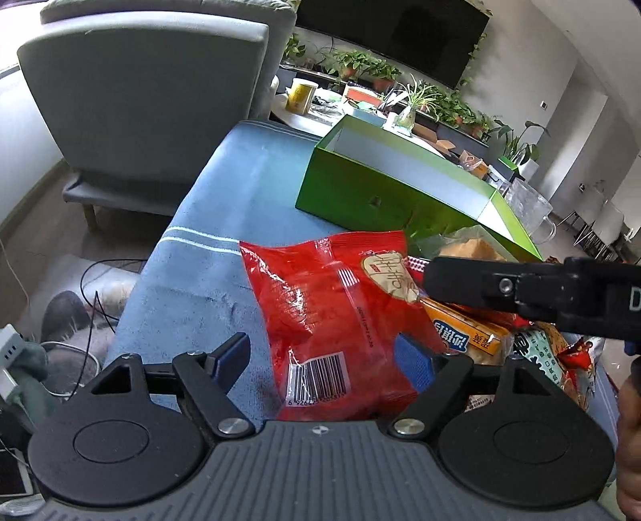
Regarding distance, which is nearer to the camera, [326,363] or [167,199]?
[326,363]

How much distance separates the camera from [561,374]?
0.620 feet

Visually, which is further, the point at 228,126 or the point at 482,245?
the point at 228,126

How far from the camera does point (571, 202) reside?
311.4 cm

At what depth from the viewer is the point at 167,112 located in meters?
0.467

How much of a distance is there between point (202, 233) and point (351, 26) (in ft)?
8.151

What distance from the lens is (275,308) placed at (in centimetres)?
14.2

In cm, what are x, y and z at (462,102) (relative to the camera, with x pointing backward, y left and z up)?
(-228.3, -136.3, 156.5)

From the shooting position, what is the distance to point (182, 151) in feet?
1.906

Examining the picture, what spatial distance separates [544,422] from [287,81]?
2424 millimetres

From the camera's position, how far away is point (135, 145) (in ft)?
1.774

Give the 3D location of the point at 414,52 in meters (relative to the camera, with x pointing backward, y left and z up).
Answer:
(-1.975, -0.824, 1.839)

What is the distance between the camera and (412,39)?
1.881 metres

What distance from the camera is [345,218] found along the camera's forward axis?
295mm

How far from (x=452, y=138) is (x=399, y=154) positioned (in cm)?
247.1

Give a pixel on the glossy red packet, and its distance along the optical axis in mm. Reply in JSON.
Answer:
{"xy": [337, 305], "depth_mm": 138}

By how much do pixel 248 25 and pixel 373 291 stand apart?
456 mm

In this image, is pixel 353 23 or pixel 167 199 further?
pixel 353 23
